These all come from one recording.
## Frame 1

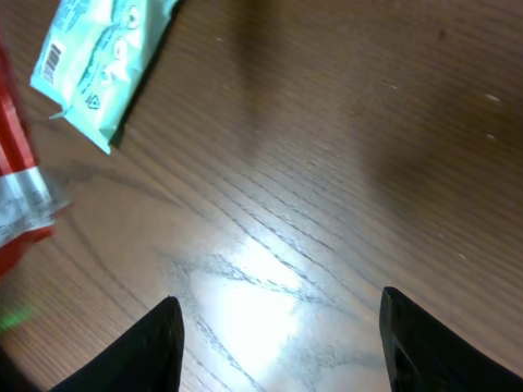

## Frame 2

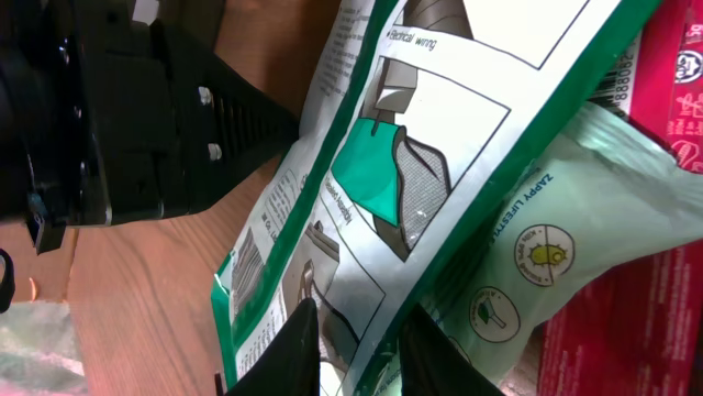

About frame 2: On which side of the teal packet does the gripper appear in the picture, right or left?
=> left
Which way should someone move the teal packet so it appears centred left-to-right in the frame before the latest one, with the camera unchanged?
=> right
